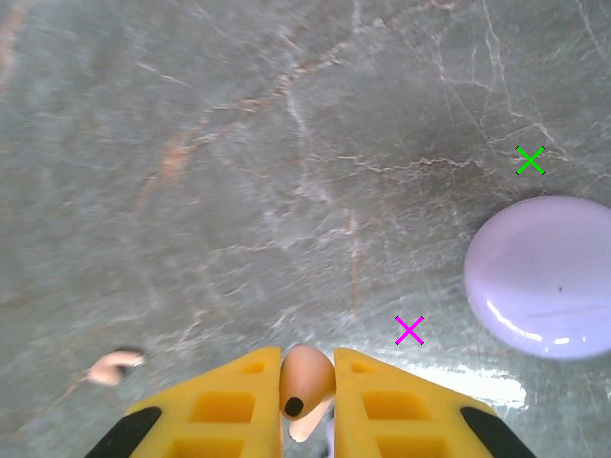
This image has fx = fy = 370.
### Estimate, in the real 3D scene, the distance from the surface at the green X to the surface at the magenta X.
0.074 m

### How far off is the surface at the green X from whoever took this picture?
0.119 m

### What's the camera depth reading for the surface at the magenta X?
0.144 m

